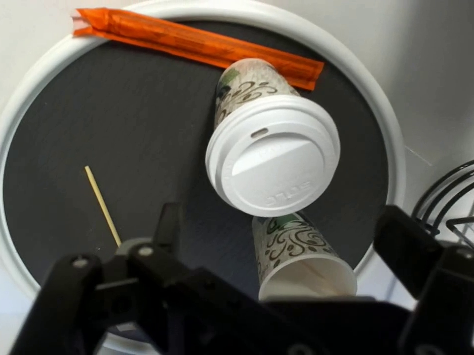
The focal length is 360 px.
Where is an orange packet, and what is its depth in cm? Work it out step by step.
Pixel: (192, 45)
Edge pixels: (74, 17), (320, 74)
Size in pixels = √((320 - 74)² + (74 - 17)²) = 253 px
Real size ≈ 21.9 cm
Depth = focal length · real size / size in pixels = 360 · 21.9 / 253 = 31.2 cm
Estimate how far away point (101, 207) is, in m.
0.389
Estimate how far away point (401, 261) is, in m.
0.138
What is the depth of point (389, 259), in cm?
14.8
